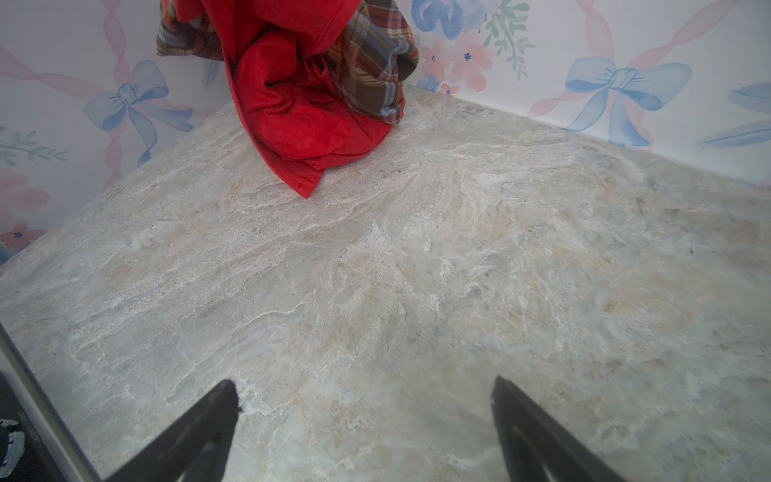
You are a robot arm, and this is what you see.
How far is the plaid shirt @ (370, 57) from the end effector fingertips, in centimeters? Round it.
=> Roughly 42 centimeters.
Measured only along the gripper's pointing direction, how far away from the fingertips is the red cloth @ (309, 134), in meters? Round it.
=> Estimated 0.36 meters.
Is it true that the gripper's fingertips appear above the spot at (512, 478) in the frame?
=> Yes.
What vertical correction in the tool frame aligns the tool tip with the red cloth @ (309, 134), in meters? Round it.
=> The gripper should go 0.04 meters up.
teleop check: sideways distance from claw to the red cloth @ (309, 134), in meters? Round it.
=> Best guess: 0.08 meters left.
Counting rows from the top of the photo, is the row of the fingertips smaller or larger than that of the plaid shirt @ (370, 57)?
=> The row number is larger for the fingertips.
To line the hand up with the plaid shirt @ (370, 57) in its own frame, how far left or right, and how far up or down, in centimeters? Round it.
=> Shift 1 centimeter right and 13 centimeters up.
